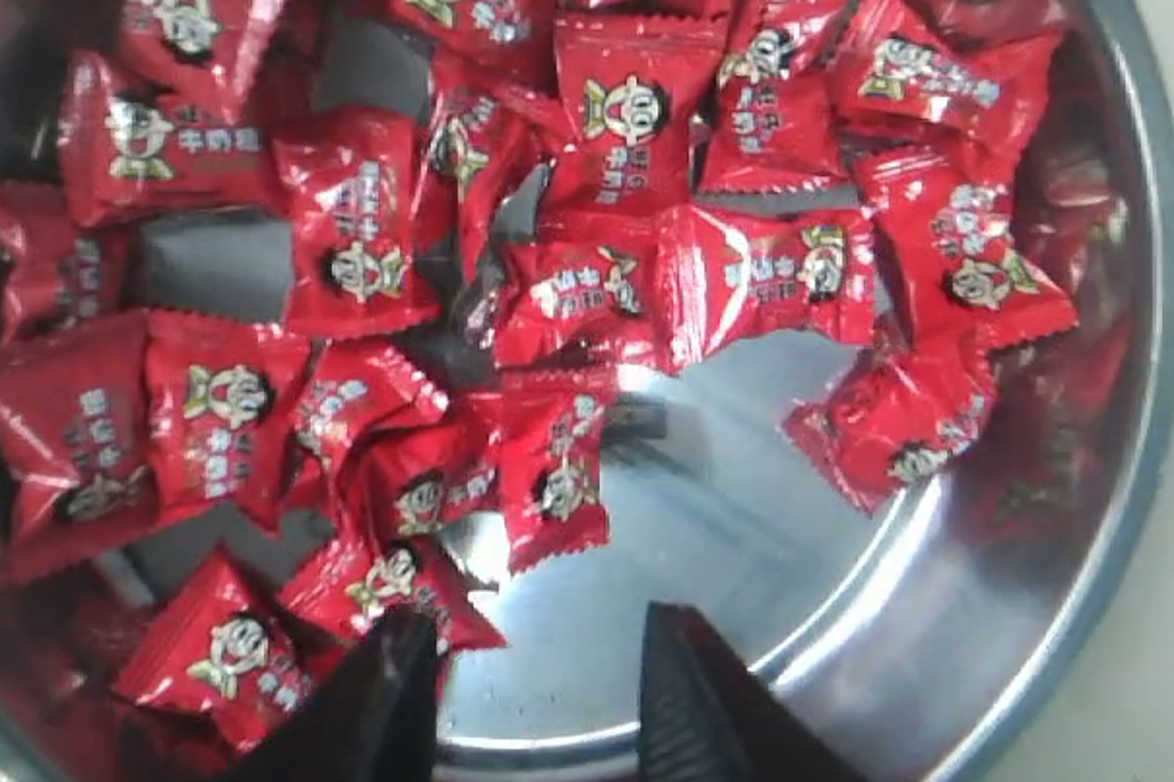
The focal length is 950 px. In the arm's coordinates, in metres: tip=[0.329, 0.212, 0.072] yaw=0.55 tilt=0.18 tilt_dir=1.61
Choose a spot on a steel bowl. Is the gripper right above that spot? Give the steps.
Steel bowl: at (913, 627)
Where the gripper would land: (510, 512)
Offset right in the image ≈ 0.086 m
Offset up in the image ≈ -0.026 m
Image right, in the arm's axes = (cos(yaw), sin(yaw)) = (cos(0.55), sin(0.55)) = (0.853, 0.523)
Image up, in the arm's axes = (-sin(yaw), cos(yaw)) = (-0.523, 0.853)
Move = offset right × image right + offset up × image up = 0.086 × (0.853, 0.523) + (-0.026) × (-0.523, 0.853) = (0.087, 0.023) m
Goal = tip + move = (0.329, 0.212) + (0.087, 0.023) = (0.416, 0.235) m
Distance to move = √(0.087² + 0.023²) = 0.090 m
Lined up (within 0.02 m)? 0.090 ≥ 0.02, so no
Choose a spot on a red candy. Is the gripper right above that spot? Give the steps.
Red candy: at (68, 272)
Where the gripper would land: (510, 512)
Offset right in the image ≈ -0.078 m
Offset up in the image ≈ 0.044 m
Image right, in the arm's axes = (cos(yaw), sin(yaw)) = (cos(0.55), sin(0.55)) = (0.853, 0.523)
Image up, in the arm's axes = (-sin(yaw), cos(yaw)) = (-0.523, 0.853)
Move = offset right × image right + offset up × image up = -0.078 × (0.853, 0.523) + 0.044 × (-0.523, 0.853) = (-0.090, -0.003) m
Goal = tip + move = (0.329, 0.212) + (-0.090, -0.003) = (0.239, 0.209) m
Distance to move = √((-0.090)² + (-0.003)²) = 0.090 m
Lined up (within 0.02 m)? 0.090 ≥ 0.02, so no
